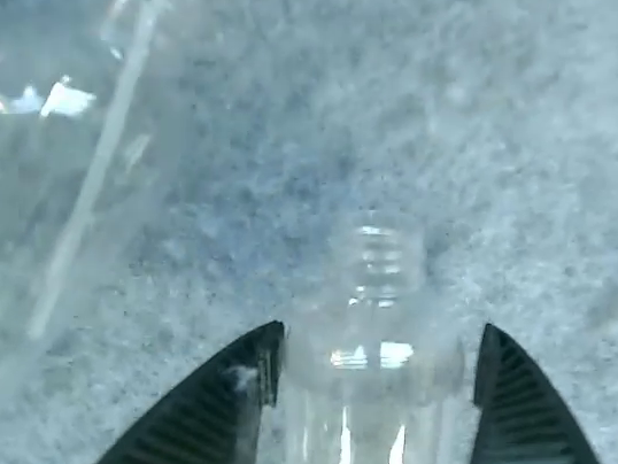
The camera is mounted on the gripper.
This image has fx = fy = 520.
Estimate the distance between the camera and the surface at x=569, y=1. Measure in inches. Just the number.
4.2
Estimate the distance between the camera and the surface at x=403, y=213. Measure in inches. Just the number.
5.0
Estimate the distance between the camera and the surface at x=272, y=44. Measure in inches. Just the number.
4.5
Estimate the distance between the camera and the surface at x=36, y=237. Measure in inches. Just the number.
5.4
